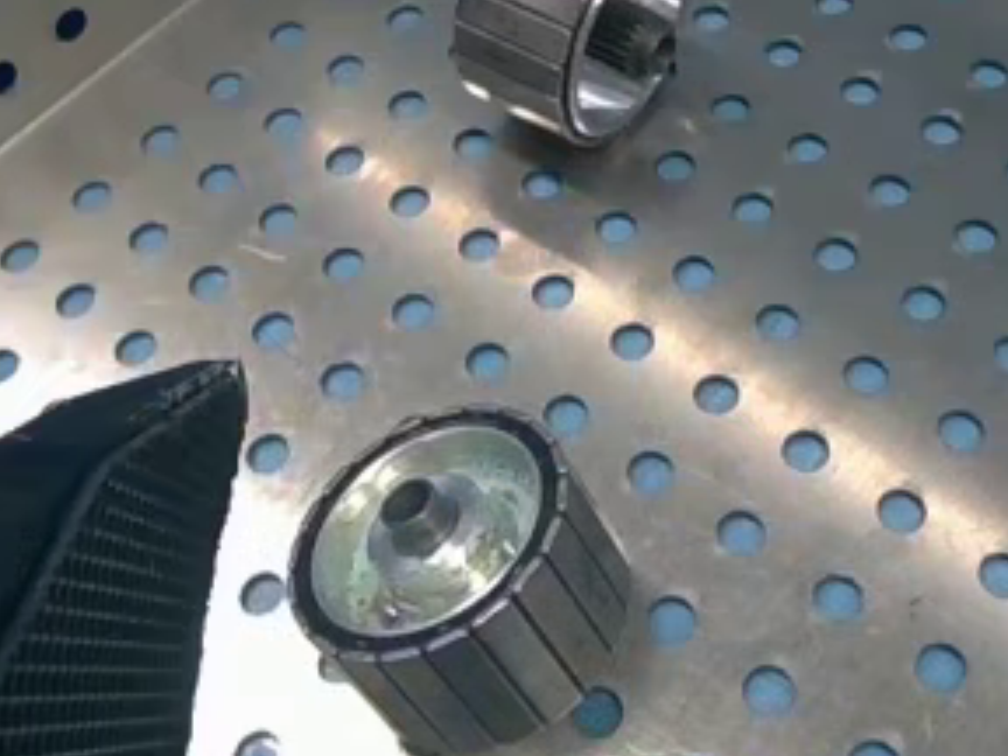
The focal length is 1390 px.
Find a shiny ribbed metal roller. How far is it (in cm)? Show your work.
Pixel: (460, 579)
Endpoints: (365, 453), (563, 716)
Size in pixels = sqrt((563 - 365)^2 + (716 - 453)^2) = 329 px
True size ≈ 4.2 cm
Depth = focal length * true size / size in pixels = 1390 * 4.2 / 329 = 17.7 cm
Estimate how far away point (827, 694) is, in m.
0.183
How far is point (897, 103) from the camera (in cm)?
24.3
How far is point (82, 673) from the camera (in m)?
0.072
